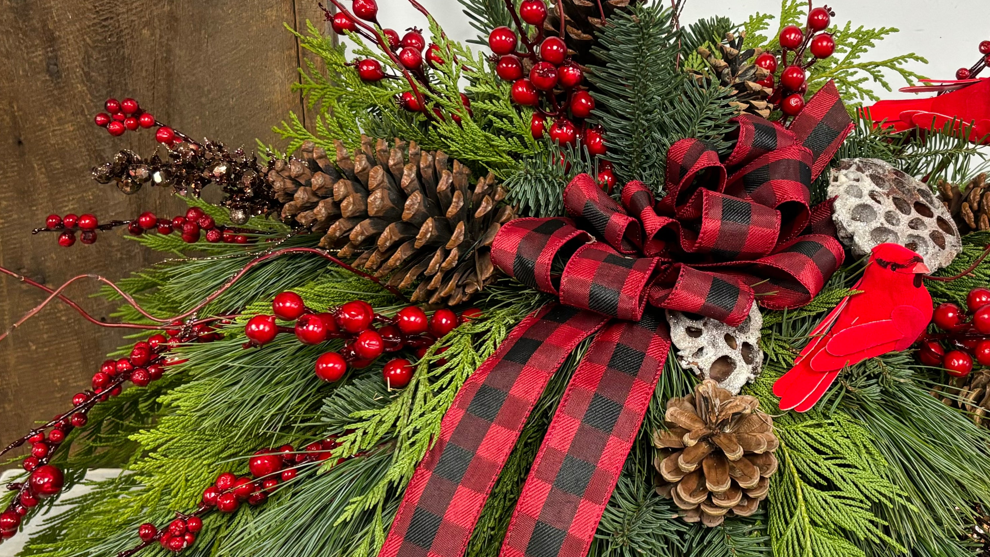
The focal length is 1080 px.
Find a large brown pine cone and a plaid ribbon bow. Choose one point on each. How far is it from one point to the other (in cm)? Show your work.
Large brown pine cone: at (397, 213), depth ~ 50.7 cm
Plaid ribbon bow: at (575, 456), depth ~ 48.6 cm
Offset across the image ~ 13.9 cm
Depth offset = 50.7 - 48.6 = 2.1 cm
Distance = sqrt(offset across the image**2 + depth offset**2) = sqrt(13.9**2 + 2.1**2) = 14.1 cm
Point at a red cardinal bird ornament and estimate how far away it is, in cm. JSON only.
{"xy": [861, 326], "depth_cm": 51.2}
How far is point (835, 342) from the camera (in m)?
0.51
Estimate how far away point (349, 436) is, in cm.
52.4
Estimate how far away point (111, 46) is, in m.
0.73
